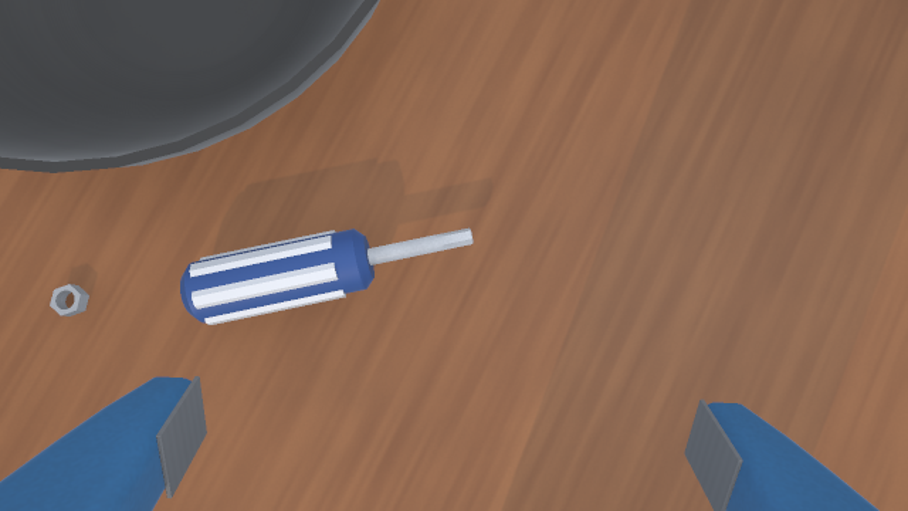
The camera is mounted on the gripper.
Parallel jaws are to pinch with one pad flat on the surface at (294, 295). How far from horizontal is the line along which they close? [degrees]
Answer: 38
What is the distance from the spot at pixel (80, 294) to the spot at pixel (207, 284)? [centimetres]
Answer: 5.4
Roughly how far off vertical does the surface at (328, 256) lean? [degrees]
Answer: 83
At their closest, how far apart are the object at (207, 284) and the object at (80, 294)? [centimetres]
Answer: 4.0
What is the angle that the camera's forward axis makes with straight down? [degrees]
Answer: 8
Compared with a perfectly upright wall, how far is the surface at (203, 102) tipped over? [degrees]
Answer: 53
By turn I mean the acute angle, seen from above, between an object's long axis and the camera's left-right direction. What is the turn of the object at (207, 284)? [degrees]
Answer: 12
